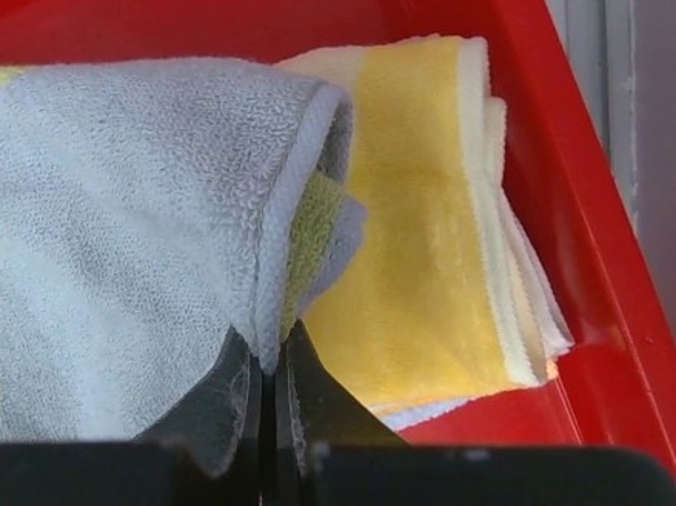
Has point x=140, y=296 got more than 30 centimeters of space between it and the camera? No
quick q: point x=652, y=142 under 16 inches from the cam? Yes
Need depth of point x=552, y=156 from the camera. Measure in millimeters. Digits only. 181
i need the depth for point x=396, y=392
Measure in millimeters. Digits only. 219
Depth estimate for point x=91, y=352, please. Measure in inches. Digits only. 7.3
